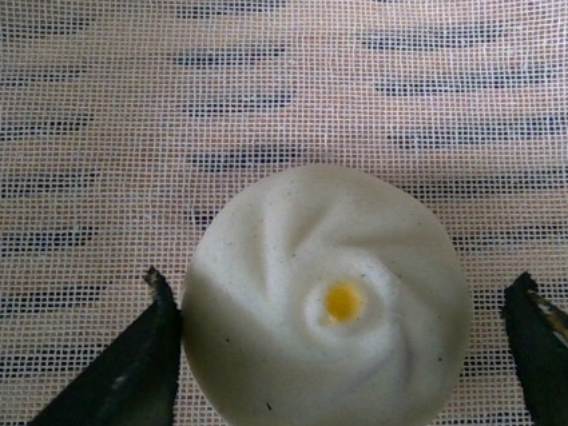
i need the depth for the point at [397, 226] Estimated at 9.1 cm.
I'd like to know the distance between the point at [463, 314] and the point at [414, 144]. That's roughly 5.0 cm.
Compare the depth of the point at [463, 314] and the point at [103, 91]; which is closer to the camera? That's the point at [463, 314].
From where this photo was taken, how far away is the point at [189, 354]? Roughly 9.6 cm.
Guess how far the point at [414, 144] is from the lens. Close to 12.9 cm.
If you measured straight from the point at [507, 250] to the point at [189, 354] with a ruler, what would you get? Just about 7.7 cm.
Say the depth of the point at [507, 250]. Depth: 12.5 cm.
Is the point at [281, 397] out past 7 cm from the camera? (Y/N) Y
